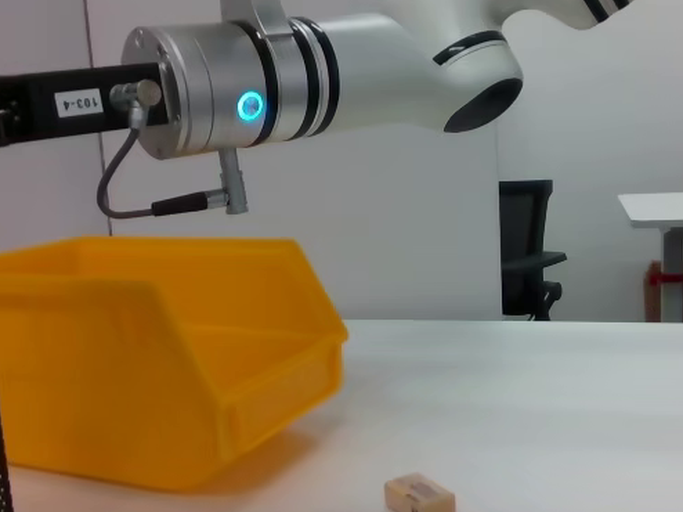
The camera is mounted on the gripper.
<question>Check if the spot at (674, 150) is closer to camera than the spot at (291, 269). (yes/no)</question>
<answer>No.</answer>
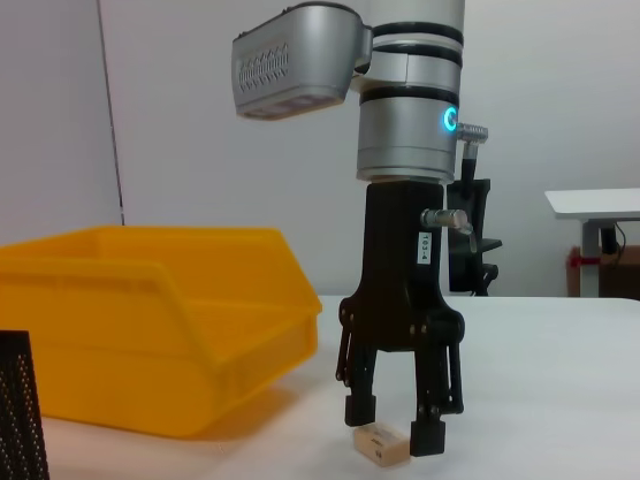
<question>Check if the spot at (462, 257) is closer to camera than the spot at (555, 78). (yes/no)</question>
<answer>Yes.</answer>
